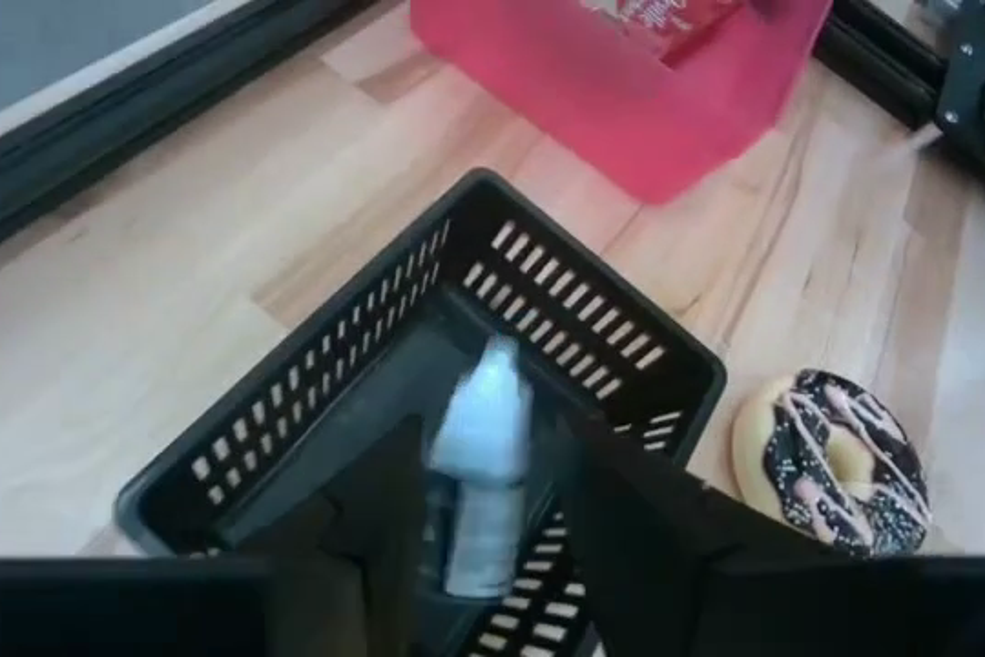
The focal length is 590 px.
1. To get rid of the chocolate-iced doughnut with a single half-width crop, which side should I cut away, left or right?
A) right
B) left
A
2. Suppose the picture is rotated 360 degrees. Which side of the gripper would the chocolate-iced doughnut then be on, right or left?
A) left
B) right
B
